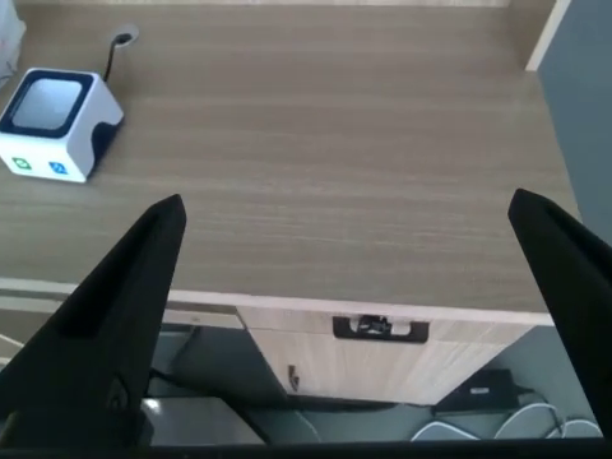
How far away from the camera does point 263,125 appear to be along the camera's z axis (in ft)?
1.69

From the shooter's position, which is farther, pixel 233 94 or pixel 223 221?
pixel 233 94

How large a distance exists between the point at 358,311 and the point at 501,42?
0.45 metres

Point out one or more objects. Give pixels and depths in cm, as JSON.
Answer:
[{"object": "scanner", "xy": [46, 115], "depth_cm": 45.5}]

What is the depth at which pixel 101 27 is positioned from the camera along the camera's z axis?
25.80 inches

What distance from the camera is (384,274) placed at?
0.40 m

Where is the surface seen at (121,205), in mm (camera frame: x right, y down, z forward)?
(-202, -26, 461)

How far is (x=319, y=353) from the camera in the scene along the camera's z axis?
0.63m

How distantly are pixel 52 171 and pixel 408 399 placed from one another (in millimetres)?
788

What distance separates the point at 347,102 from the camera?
53.2cm

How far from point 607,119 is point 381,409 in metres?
1.31

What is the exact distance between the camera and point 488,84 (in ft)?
1.77

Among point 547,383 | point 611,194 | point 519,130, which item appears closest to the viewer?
point 519,130

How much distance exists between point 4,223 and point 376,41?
525mm

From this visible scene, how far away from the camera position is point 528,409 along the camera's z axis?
1023 millimetres

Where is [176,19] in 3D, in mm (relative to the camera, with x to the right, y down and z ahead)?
(-204, -331, 657)

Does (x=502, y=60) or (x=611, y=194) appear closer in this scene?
(x=502, y=60)

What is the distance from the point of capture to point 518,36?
55.8 cm
